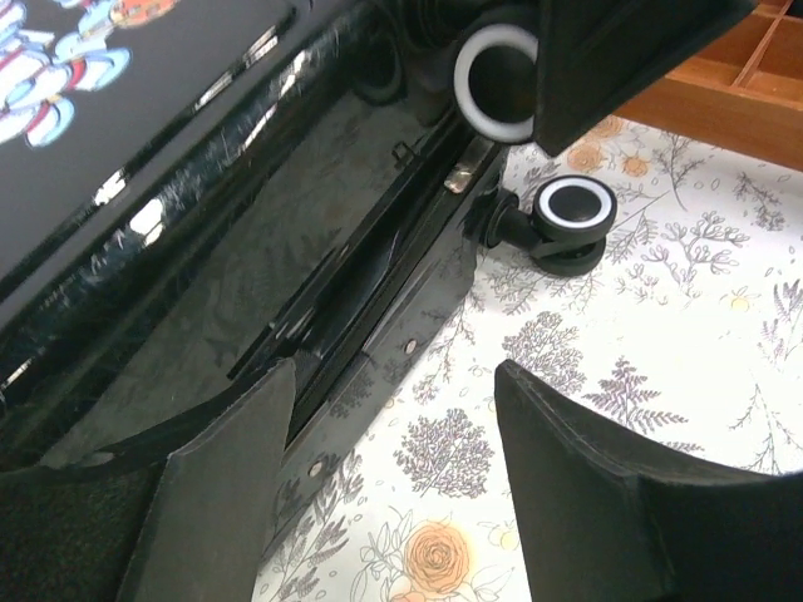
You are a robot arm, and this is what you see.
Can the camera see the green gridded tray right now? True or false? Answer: false
